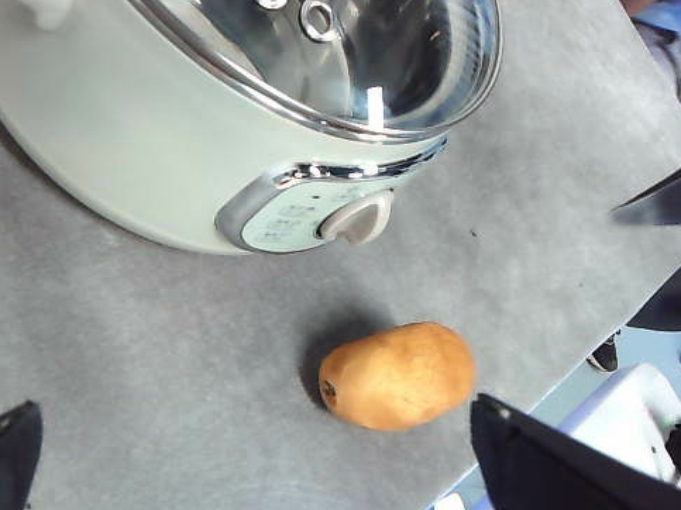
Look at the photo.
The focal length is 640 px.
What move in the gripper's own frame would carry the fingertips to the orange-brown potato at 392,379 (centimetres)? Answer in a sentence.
In the gripper frame, the offset from the fingertips to the orange-brown potato at 392,379 is 7.1 cm to the right, 9.0 cm down and 18.3 cm forward.
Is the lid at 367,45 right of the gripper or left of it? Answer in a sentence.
In this image, the lid at 367,45 sits on the gripper's right.
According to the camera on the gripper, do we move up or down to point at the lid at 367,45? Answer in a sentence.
For pointing at the lid at 367,45, the required shift in the wrist image is up.
